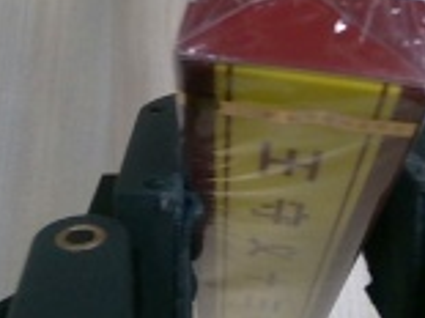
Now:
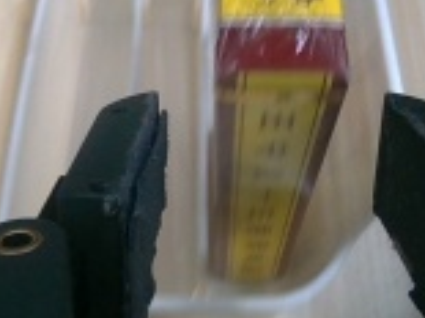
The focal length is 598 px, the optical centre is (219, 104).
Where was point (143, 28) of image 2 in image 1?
out of view
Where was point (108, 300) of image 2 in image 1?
on the gripper
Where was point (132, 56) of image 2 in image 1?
out of view
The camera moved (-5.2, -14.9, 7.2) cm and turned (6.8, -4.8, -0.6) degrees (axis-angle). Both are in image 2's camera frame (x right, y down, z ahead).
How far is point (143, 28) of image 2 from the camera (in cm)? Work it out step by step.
Match in image 1: out of view, so can't triangulate
Depth by eye ≈ 25.2 cm
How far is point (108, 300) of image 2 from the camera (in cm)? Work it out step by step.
Match in image 1: it moves with the camera, so can't triangulate
Depth by eye ≈ 7.5 cm
